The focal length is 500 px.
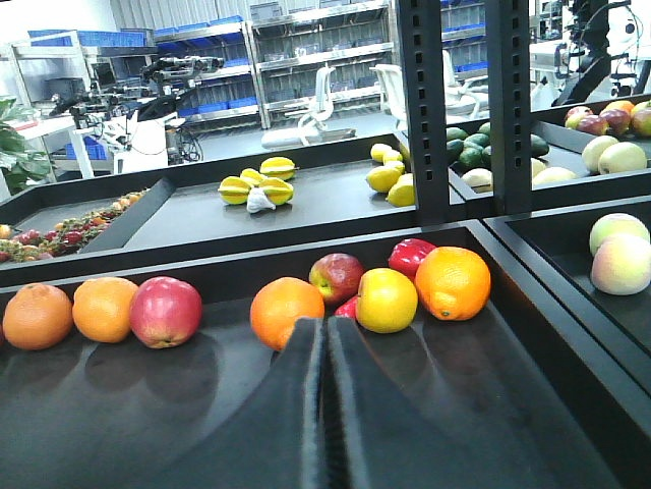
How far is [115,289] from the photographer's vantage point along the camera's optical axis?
70.3cm

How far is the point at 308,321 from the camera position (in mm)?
115

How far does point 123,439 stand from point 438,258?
407mm

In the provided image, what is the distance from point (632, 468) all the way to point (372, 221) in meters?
0.543

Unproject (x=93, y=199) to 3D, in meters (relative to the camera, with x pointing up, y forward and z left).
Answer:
(0.082, 1.556, 0.723)

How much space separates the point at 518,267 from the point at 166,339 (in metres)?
0.450

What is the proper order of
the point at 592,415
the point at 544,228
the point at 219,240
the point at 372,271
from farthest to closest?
the point at 219,240
the point at 544,228
the point at 372,271
the point at 592,415

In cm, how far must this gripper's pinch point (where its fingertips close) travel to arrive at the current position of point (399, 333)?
53.0

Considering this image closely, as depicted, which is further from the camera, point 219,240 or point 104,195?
point 104,195

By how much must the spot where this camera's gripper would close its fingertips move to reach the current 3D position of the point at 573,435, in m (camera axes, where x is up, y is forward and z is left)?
(-0.152, 0.325, -0.210)

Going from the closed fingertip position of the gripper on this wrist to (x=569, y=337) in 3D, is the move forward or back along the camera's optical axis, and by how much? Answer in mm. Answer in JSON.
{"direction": "forward", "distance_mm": 356}

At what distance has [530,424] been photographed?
465 mm

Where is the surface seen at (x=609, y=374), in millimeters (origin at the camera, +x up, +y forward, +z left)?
(-122, 422, -229)

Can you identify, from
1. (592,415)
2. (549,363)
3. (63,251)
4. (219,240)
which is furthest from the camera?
(63,251)

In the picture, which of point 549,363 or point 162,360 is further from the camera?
point 162,360

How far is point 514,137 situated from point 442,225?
0.163 m

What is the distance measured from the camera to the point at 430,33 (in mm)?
692

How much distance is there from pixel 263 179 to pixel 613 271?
88.9 centimetres

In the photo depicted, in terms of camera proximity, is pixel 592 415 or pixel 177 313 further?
pixel 177 313

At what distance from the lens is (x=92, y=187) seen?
1.548 meters

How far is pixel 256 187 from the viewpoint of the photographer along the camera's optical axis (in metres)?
1.282

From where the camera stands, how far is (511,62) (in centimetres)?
69.7

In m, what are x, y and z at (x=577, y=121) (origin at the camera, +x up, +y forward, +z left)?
(0.280, 1.379, -0.663)

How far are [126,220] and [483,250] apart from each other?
849 millimetres

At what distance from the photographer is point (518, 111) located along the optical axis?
2.393 ft

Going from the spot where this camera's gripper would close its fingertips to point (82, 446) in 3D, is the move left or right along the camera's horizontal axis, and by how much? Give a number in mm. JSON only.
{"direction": "left", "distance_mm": 255}

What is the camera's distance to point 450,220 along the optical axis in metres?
0.856
